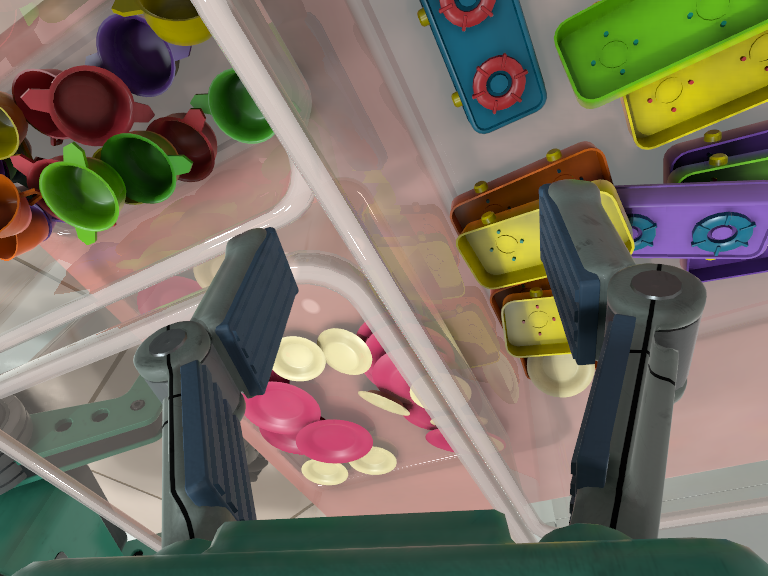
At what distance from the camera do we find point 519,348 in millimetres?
345

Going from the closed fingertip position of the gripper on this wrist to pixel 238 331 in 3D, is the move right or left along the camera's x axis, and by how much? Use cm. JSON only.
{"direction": "left", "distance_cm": 3.7}

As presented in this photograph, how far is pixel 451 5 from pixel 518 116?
66 millimetres

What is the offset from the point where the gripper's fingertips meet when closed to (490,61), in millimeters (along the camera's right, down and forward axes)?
(47, -106, 117)

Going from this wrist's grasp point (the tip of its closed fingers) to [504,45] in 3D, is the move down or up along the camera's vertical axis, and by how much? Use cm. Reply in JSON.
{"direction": "up", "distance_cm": 11.3}

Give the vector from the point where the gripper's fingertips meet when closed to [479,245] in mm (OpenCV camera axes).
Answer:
(53, -19, 176)

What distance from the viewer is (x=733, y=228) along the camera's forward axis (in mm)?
254

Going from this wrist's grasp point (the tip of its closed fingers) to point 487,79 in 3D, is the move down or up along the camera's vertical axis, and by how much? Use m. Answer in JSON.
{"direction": "up", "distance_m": 0.100}

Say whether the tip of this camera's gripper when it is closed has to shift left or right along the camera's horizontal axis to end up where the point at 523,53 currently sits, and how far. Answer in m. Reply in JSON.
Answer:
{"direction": "right", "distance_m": 0.064}

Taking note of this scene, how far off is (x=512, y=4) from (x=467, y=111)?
0.172 ft

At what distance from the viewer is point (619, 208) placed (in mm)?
241

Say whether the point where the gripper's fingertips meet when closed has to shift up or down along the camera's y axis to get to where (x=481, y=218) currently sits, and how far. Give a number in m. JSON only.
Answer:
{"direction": "up", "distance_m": 0.033}

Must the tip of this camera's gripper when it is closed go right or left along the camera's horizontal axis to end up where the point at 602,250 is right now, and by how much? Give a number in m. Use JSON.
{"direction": "right", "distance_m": 0.036}

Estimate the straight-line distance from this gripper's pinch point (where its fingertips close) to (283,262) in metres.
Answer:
0.035

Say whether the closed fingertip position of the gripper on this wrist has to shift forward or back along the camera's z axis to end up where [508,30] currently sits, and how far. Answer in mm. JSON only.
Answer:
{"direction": "forward", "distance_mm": 111}

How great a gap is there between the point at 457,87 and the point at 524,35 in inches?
1.54

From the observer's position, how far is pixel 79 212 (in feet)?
0.887

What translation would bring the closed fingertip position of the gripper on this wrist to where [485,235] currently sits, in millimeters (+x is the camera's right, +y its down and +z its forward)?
(56, -25, 170)

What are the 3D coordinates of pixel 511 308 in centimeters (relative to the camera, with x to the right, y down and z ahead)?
(8.8, 1.4, 33.6)

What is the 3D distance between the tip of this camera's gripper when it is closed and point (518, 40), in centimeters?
17.2
